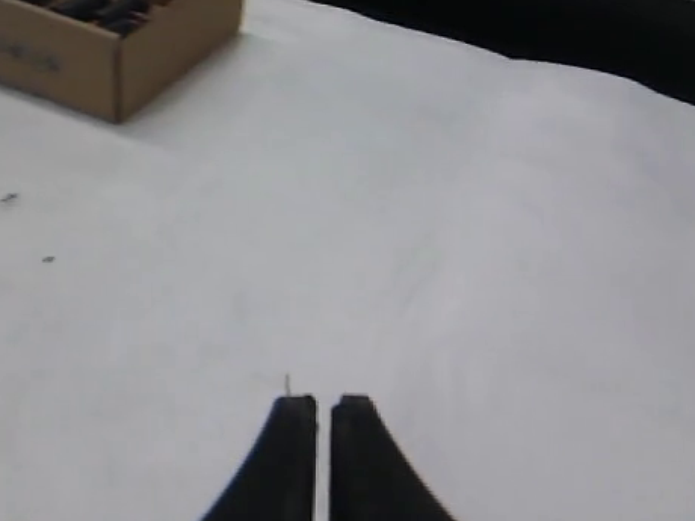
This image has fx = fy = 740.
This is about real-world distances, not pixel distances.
How far is the spot at (82, 5) located from the spot at (544, 154)? Answer: Approximately 28.6 centimeters.
I'd like to know the distance between the spot at (240, 437) and the spot at (596, 411). Answer: Approximately 14.0 centimeters.
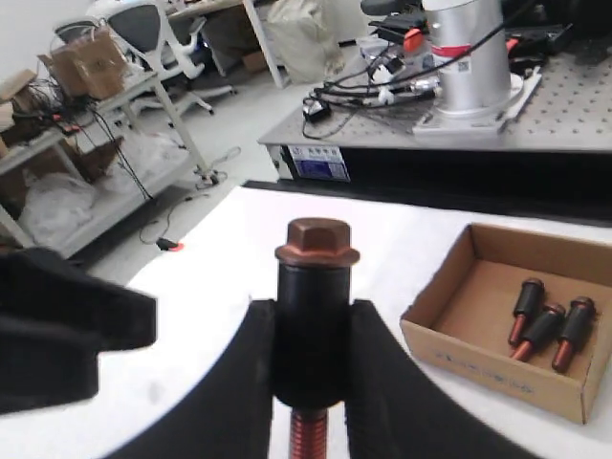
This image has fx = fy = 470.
How far is the spot at (541, 185) located from the spot at (304, 15)? Answer: Approximately 320.3 centimeters.
I'd like to know the distance between the spot at (240, 23) and the spot at (436, 353). Answer: Approximately 450.8 centimeters.
